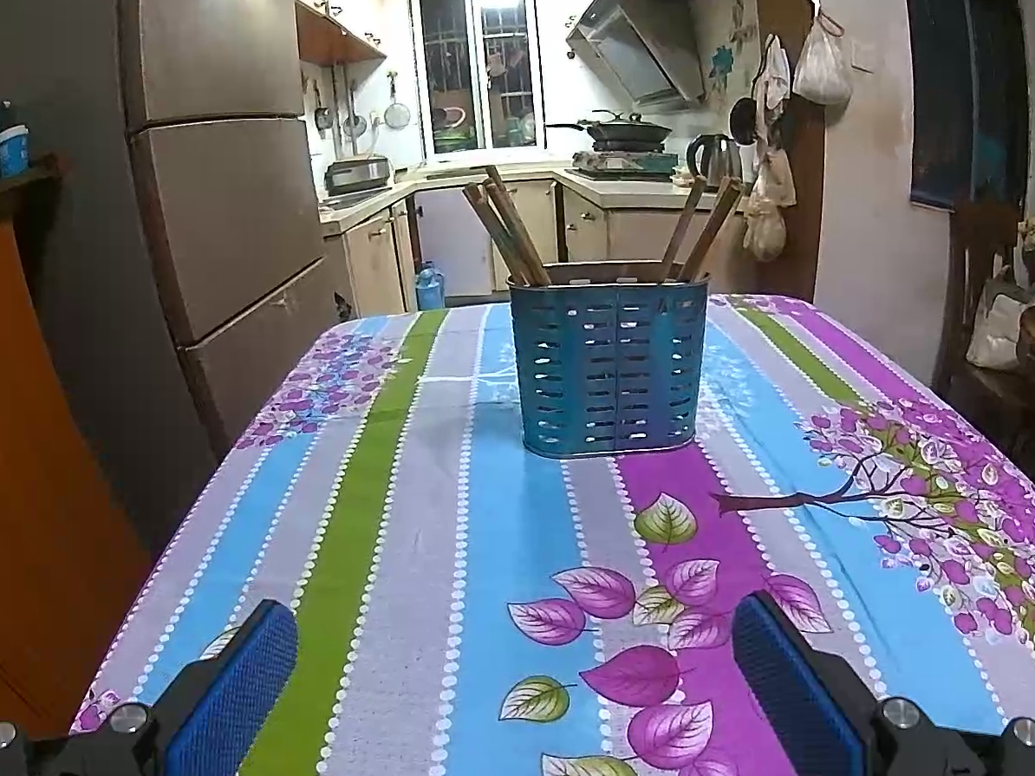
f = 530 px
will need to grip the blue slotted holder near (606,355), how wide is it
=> I'd estimate 0.145m.
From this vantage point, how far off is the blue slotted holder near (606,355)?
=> Looks like 0.386m.
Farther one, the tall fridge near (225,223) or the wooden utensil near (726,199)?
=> I'd go with the tall fridge.
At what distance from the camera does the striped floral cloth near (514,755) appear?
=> 0.226m.
